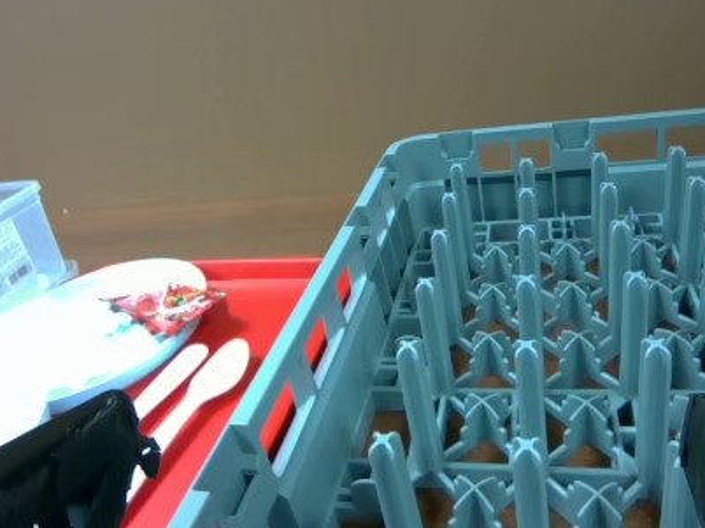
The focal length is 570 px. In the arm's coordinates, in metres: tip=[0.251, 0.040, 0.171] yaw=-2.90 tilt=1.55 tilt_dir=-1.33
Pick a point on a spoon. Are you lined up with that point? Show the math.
Spoon: pixel (218, 376)
Where the gripper would land, going straight down: below the picture
Error right in the picture ≈ -0.159 m
Error up in the picture ≈ 0.225 m
Picture right, in the arm's axes = (cos(yaw), sin(yaw)) = (cos(-2.90), sin(-2.90)) = (-0.971, -0.239)
Picture up, in the arm's axes = (-sin(yaw), cos(yaw)) = (0.239, -0.971)
Move = error right × picture right + error up × picture up = -0.159 × (-0.971, -0.239) + 0.225 × (0.239, -0.971) = (0.208, -0.180) m
New position = tip + move = (0.251, 0.040) + (0.208, -0.180) = (0.459, -0.140) m
Distance to move = √(0.208² + (-0.180)²) = 0.275 m
Lined up (within 0.02 m)? 0.275 ≥ 0.02, so no
